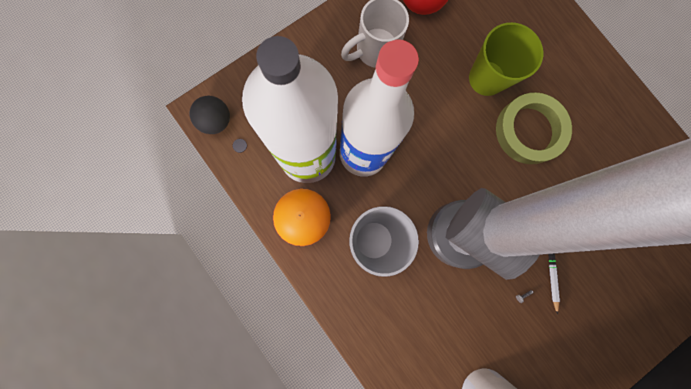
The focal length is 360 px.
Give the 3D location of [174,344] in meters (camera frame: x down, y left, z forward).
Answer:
(0.343, 0.391, 0.822)

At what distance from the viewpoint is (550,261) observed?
551 mm

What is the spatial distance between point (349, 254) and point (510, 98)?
36.5cm

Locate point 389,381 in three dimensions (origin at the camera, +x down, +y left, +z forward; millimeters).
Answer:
(275, -65, 528)

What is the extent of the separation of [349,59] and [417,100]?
126 mm

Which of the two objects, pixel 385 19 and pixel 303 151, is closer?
pixel 303 151

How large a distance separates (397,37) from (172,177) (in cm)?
109.4

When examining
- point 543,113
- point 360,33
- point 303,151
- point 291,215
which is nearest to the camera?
point 303,151

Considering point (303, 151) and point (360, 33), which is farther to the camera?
point (360, 33)

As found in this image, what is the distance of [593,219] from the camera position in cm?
24.8

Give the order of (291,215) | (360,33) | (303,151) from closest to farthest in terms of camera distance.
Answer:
(303,151) → (291,215) → (360,33)

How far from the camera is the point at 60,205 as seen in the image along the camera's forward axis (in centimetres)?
129.6

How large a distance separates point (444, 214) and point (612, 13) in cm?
154.2

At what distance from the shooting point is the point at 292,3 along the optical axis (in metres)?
1.421

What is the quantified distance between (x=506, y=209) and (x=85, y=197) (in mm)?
1452

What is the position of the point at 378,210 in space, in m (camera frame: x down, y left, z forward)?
(0.020, -0.041, 0.450)

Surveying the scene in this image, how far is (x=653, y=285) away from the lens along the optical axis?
22.00 inches

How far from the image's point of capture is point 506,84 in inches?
20.47

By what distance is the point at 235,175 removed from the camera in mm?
556

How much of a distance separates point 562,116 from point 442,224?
0.857 ft

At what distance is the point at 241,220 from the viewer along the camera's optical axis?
1.313 meters

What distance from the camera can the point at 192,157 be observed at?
4.378 ft
